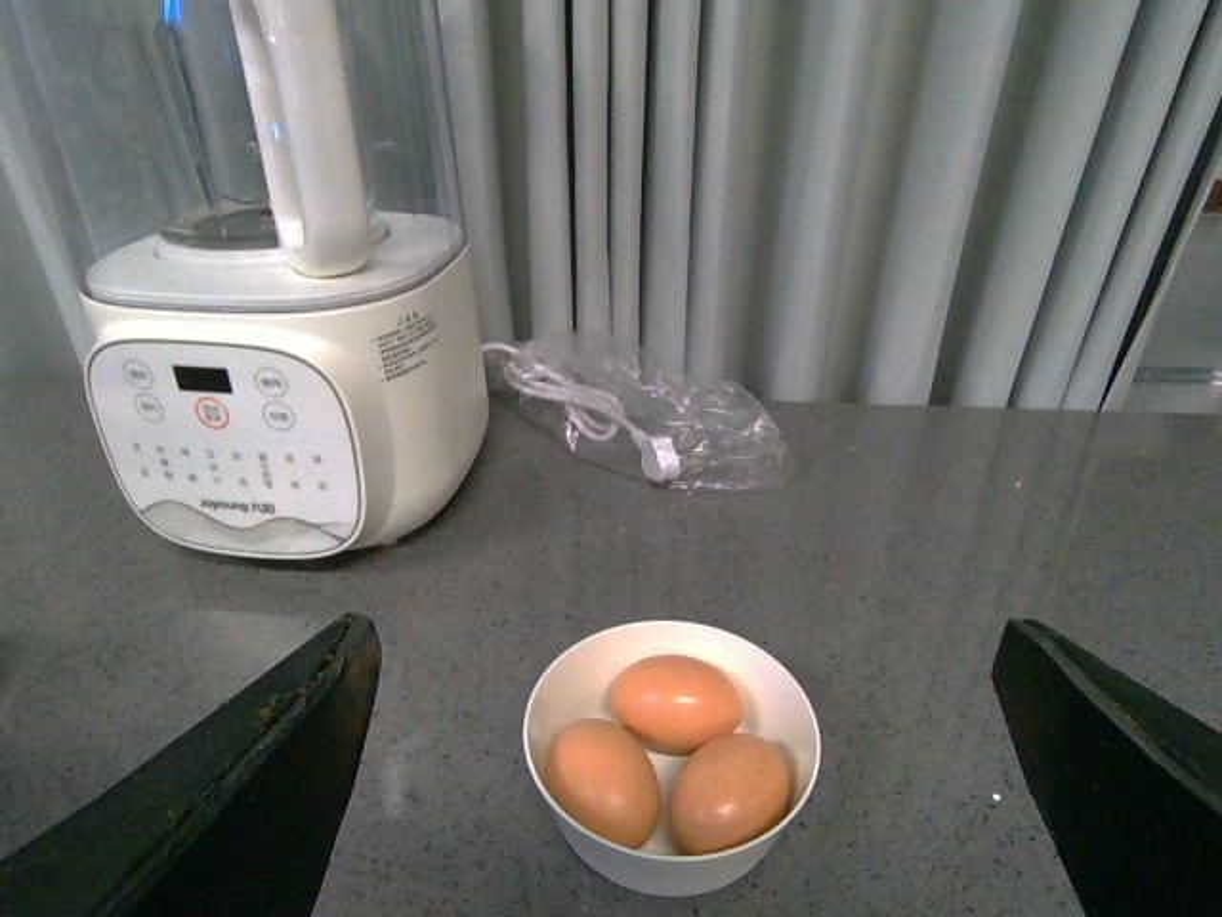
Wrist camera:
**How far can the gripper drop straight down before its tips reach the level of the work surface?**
0.221 meters

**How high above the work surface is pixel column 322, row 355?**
0.146 meters

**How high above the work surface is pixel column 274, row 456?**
0.090 meters

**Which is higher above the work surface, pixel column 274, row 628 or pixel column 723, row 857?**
Pixel column 723, row 857

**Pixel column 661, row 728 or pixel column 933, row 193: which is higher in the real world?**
Pixel column 933, row 193

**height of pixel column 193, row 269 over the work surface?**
0.175 meters

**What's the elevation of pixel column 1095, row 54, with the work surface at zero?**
0.274 meters

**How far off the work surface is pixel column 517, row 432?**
0.000 meters

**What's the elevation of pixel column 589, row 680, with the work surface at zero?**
0.034 meters

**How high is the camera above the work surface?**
0.292 meters

